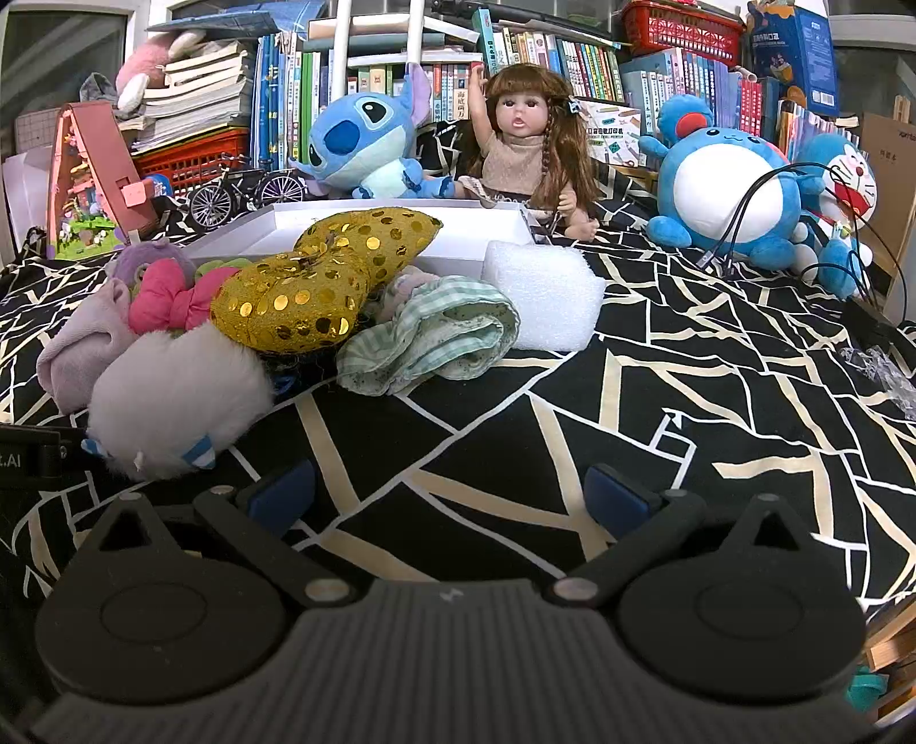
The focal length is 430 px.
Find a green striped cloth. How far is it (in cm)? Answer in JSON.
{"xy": [434, 338], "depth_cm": 17.7}
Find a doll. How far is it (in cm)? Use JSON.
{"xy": [527, 143], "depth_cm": 47.8}
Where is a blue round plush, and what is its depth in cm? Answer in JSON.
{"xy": [727, 189], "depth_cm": 40.1}
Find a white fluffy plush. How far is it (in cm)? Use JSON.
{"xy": [177, 394], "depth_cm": 14.2}
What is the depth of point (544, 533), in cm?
13.4
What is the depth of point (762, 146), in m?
0.390
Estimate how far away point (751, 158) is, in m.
0.384
